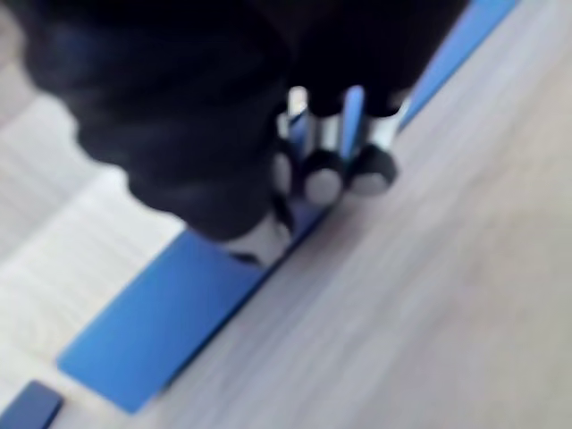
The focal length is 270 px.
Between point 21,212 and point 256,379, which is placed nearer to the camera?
point 256,379

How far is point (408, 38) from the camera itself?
7.3 centimetres

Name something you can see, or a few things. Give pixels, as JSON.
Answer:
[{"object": "blue folder", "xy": [161, 330]}]

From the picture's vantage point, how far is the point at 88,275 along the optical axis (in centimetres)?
31.0

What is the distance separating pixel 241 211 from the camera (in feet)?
0.220

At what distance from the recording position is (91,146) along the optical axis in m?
0.050

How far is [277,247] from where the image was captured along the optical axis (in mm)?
95

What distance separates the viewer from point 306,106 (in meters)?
0.112

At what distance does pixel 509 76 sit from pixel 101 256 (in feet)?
1.273

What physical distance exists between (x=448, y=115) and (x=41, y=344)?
1.425 ft

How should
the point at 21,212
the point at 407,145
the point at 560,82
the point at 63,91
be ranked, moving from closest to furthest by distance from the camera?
the point at 63,91 < the point at 560,82 < the point at 407,145 < the point at 21,212

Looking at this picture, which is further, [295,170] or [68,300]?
[68,300]

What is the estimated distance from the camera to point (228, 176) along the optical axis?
5.7 centimetres

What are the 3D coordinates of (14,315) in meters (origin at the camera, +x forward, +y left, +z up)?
(0.285, 0.284, -0.099)

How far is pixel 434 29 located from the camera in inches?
2.76

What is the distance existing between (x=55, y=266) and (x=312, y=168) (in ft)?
1.076

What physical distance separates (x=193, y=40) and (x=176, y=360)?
0.161 meters

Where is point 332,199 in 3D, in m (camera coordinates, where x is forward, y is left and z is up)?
(0.122, -0.024, 0.011)
